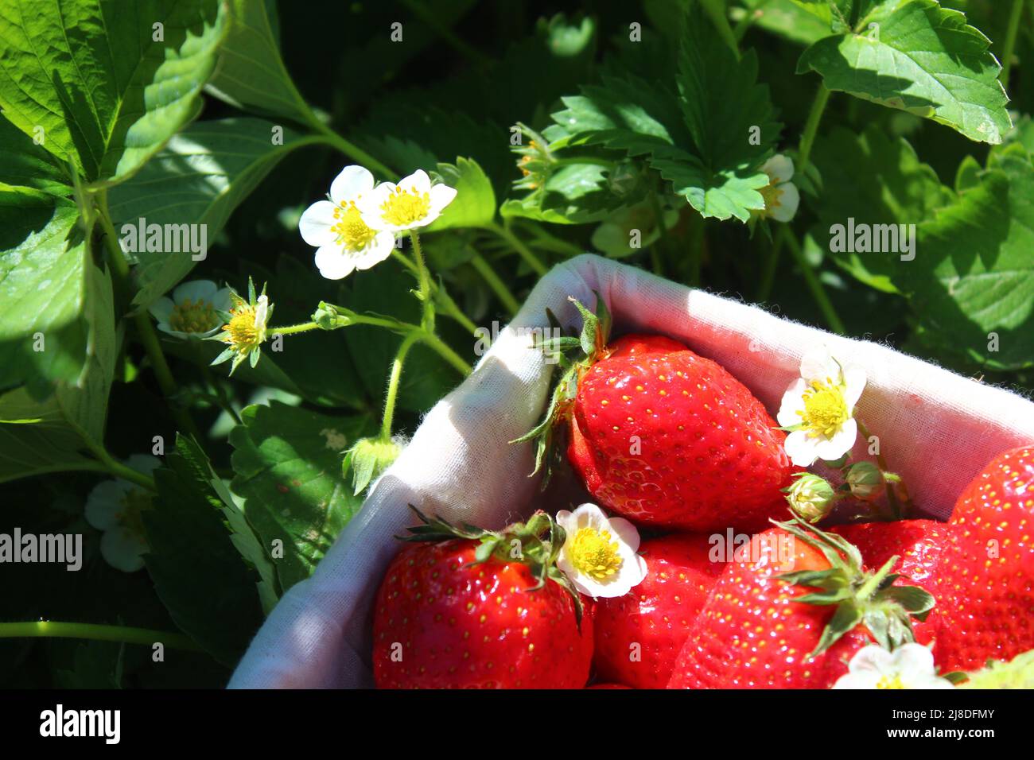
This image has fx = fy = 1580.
the green strawberry calyx at pixel (x=509, y=547) distance from lens: 0.263 metres
the ripe red strawberry at pixel (x=666, y=433) distance from lens: 0.269 metres
the strawberry plant leaf at pixel (x=200, y=563) distance from lens: 0.296 metres
the white strawberry flower at pixel (x=821, y=409) distance from lens: 0.275 metres
point (x=833, y=553) distance from lens: 0.252 metres
point (x=33, y=273) distance from lens: 0.271 metres
